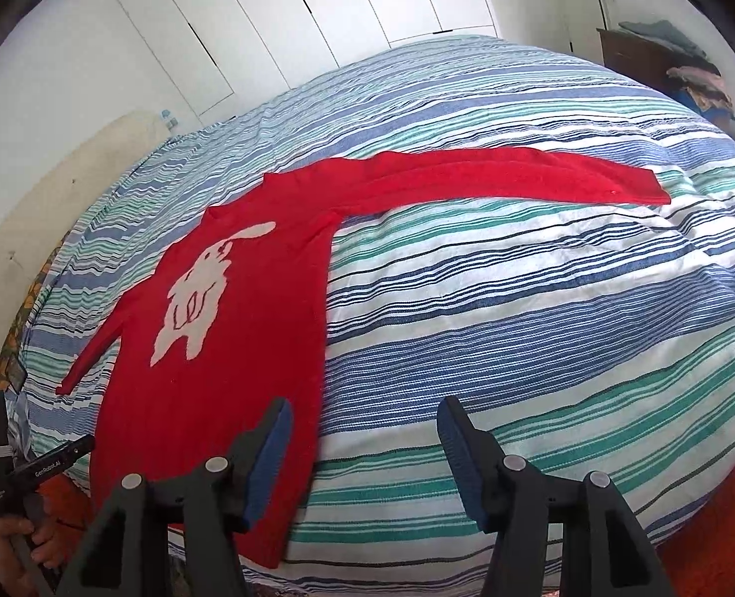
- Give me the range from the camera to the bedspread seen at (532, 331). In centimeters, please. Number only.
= 14.9
